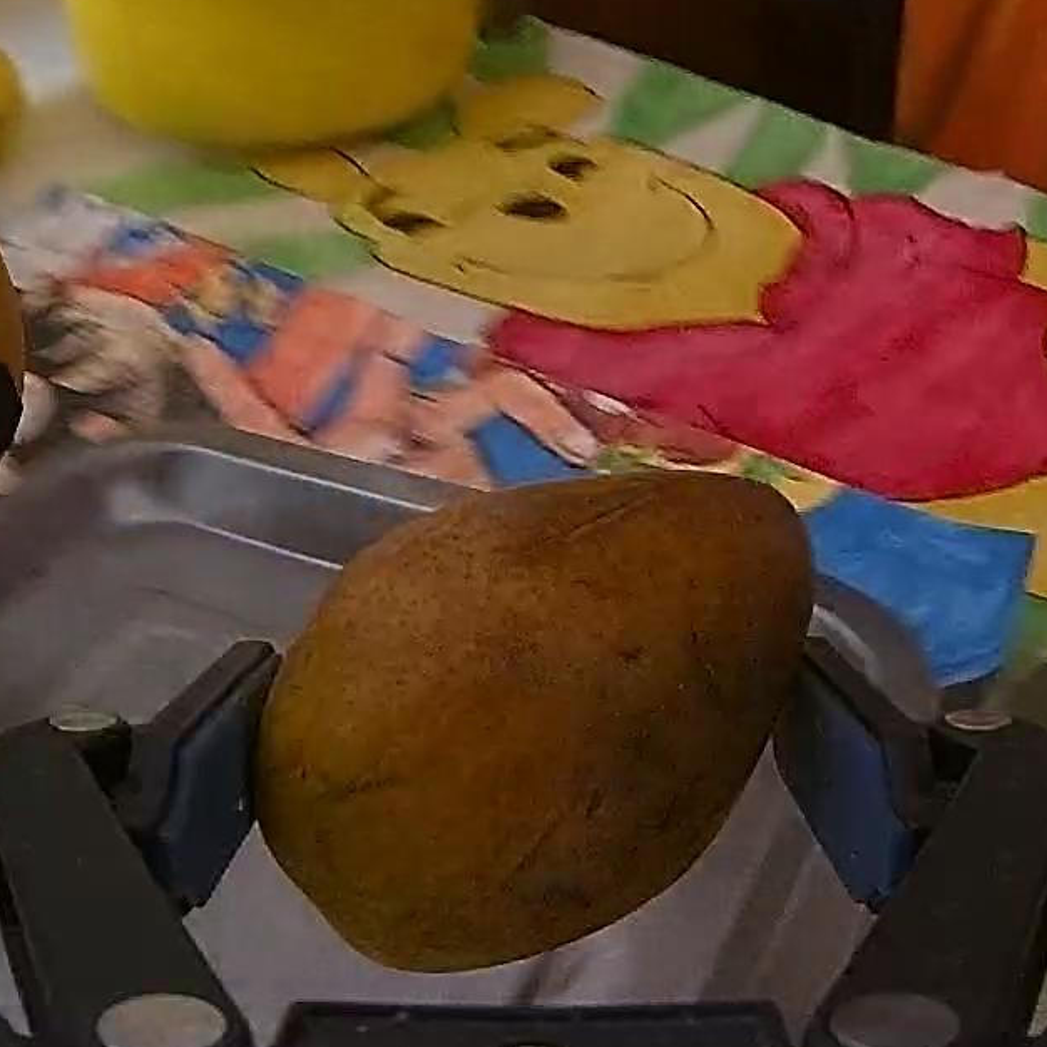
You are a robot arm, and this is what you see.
The brown pear measures 0.05 m across.
The estimated depth of the tray from the camera is 0.27 m.
The brown pear appears at a camera distance of 0.10 m.
